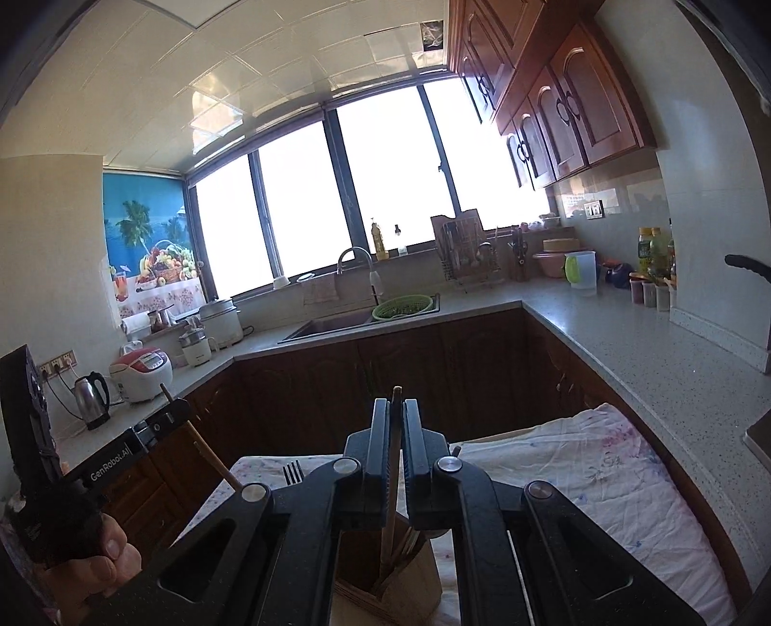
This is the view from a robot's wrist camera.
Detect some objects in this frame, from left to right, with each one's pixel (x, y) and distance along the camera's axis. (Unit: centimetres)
1. white rice cooker: [220, 321]; 164.5 cm
2. kitchen faucet: [375, 281]; 160.0 cm
3. cooking oil bottle: [381, 254]; 169.4 cm
4. green plastic basket: [407, 305]; 147.3 cm

